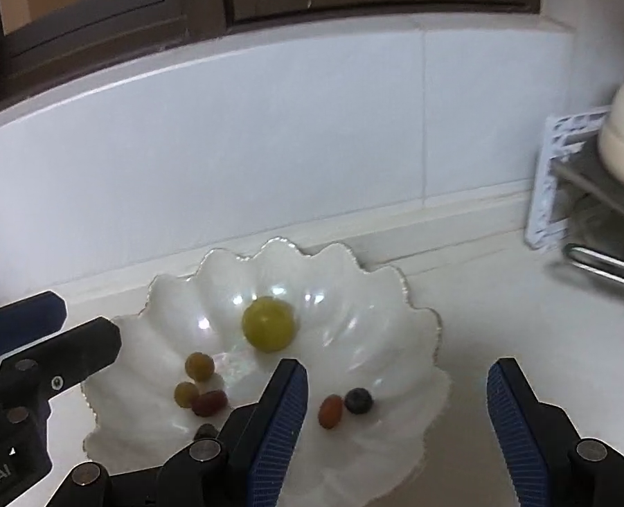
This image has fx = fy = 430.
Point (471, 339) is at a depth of 36 centimeters.
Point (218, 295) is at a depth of 40 centimeters.
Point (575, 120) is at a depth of 34 centimeters.
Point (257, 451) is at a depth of 8 centimeters.
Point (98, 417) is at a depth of 28 centimeters.
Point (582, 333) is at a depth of 34 centimeters.
